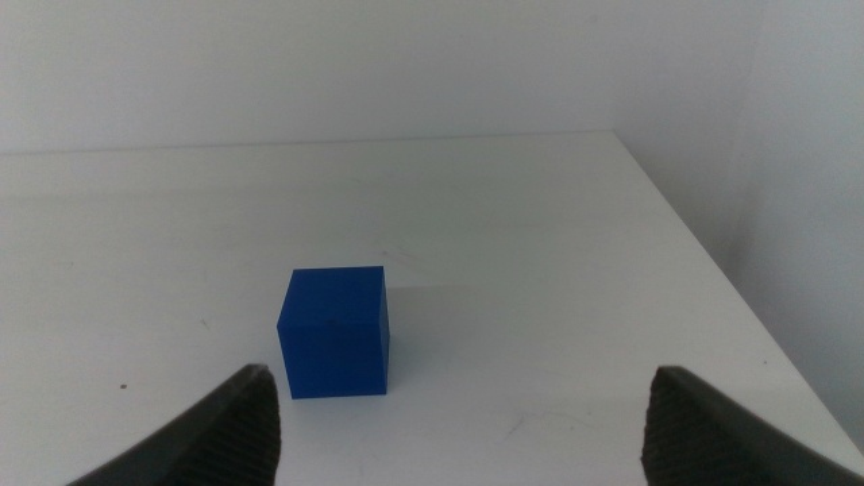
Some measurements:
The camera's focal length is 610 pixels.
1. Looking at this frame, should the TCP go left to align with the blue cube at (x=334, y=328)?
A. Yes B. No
A
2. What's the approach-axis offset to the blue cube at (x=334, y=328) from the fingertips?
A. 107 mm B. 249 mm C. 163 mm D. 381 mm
C
